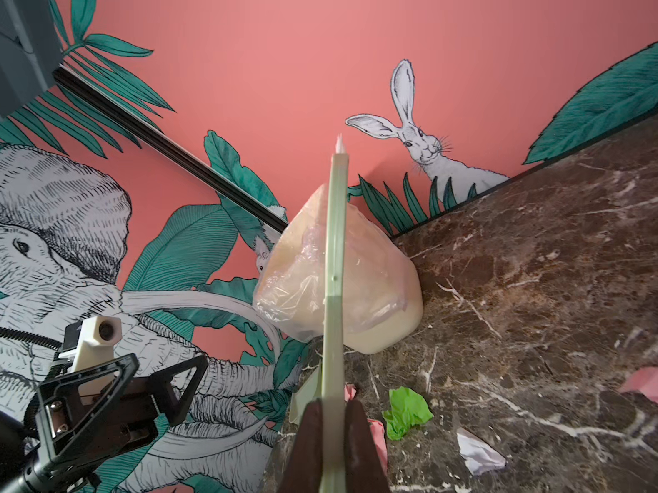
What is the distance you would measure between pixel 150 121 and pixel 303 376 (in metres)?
0.830

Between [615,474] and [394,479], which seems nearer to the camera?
[615,474]

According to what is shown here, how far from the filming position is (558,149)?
48.4 centimetres

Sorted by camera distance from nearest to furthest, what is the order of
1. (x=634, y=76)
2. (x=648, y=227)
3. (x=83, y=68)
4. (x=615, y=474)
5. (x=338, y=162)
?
1. (x=338, y=162)
2. (x=615, y=474)
3. (x=648, y=227)
4. (x=634, y=76)
5. (x=83, y=68)

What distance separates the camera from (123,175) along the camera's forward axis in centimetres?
78.4

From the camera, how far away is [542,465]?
0.275 meters

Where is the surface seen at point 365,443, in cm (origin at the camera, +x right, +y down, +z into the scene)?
(1.0, 4.8, 7.2)

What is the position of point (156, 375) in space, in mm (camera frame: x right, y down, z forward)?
(-210, 148, 339)

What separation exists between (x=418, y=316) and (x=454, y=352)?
0.319ft

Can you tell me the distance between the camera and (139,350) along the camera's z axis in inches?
27.24

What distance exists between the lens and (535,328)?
0.349 metres

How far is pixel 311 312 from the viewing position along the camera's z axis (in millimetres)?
438

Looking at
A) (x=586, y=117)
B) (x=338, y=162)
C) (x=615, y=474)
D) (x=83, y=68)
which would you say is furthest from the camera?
(x=83, y=68)

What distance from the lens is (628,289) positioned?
0.964 ft

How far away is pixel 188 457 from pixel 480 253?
0.802 metres

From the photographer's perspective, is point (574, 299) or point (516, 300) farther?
point (516, 300)

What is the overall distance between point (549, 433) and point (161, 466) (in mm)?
790

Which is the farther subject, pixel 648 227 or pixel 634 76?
pixel 634 76

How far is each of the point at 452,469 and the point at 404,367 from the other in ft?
0.537

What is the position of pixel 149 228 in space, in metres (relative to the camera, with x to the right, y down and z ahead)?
(-0.496, -0.044, 0.779)

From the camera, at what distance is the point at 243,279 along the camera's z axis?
875 mm

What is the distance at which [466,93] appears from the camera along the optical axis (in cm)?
47.7

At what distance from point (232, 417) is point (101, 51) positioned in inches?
36.77
